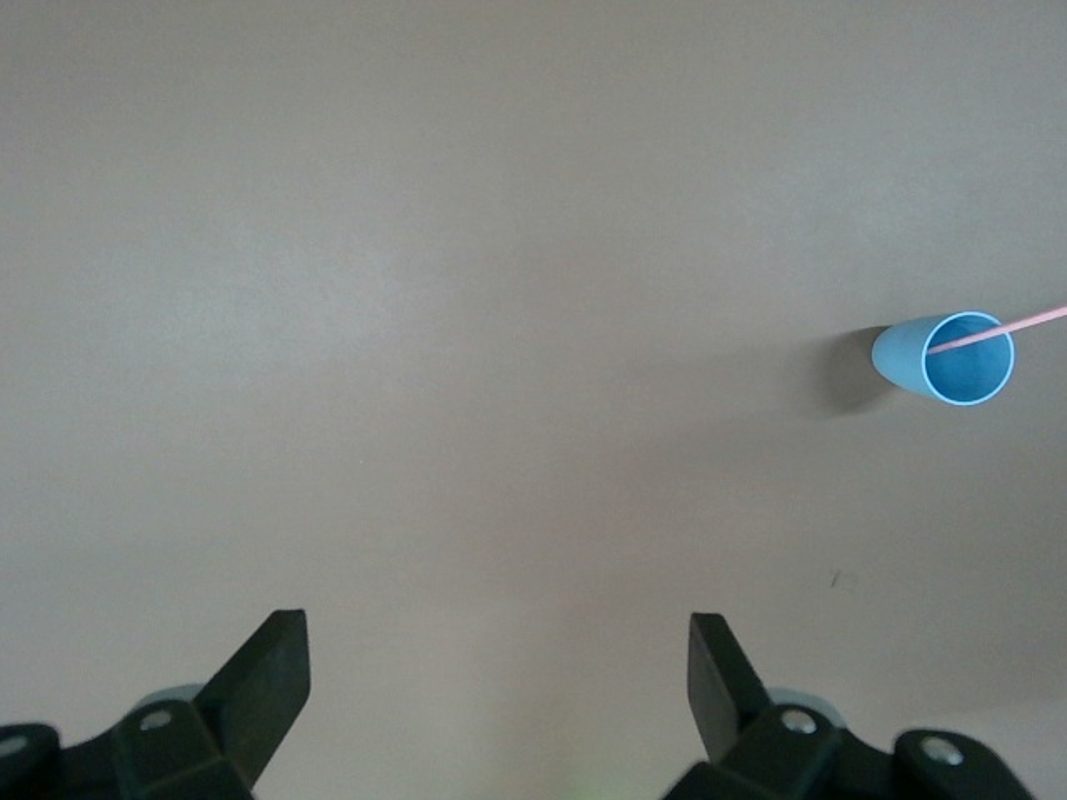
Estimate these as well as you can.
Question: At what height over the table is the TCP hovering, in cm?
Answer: 47.2 cm

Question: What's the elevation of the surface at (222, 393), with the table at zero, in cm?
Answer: 0.0 cm

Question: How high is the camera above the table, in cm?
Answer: 62.6 cm

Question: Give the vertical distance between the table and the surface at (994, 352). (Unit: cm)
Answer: 8.3 cm

